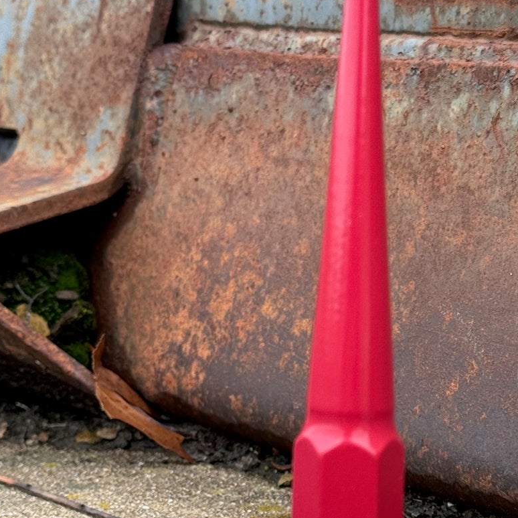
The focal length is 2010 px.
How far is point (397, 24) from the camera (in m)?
0.365
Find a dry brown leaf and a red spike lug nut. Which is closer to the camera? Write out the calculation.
Dry brown leaf: at (130, 405), depth ≈ 39.6 cm
Red spike lug nut: at (348, 462), depth ≈ 26.5 cm
Depths: 26.5 < 39.6
Answer: red spike lug nut
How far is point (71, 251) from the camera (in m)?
0.408
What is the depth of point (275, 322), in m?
0.371
